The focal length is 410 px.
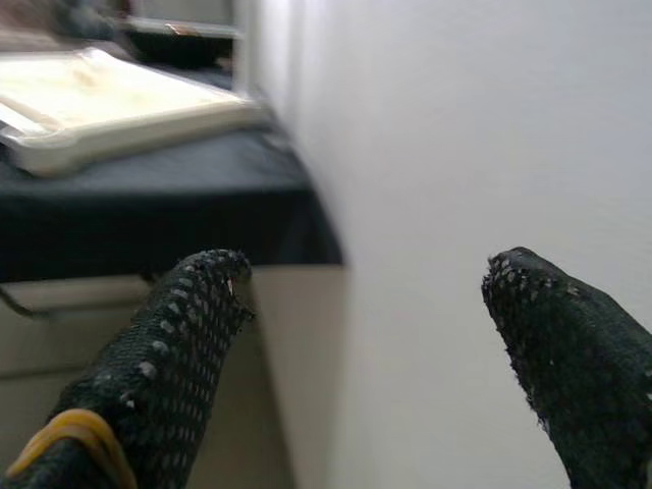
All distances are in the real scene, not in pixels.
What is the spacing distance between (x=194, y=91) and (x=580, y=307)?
818 millimetres

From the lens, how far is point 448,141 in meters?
0.33

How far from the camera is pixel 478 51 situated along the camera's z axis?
0.30 m

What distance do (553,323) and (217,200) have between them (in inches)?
16.19

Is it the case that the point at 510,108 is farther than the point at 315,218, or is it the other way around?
the point at 315,218

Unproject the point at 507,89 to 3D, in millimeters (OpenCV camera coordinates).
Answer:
(118, -100, 272)

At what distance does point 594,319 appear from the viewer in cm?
6.9

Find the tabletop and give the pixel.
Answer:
[194, 167]

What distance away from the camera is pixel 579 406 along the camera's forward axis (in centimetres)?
6.8

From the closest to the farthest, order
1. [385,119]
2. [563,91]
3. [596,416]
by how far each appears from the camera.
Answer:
1. [596,416]
2. [563,91]
3. [385,119]

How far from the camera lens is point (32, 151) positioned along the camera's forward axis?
0.43 m

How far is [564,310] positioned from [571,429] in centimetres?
2.0

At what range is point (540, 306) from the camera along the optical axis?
79 millimetres

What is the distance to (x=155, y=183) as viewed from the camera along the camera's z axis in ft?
1.49

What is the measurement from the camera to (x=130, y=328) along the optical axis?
6.7 centimetres

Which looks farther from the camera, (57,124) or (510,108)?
(57,124)

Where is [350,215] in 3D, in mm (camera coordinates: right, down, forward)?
(28, -32, 527)

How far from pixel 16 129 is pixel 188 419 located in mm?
532
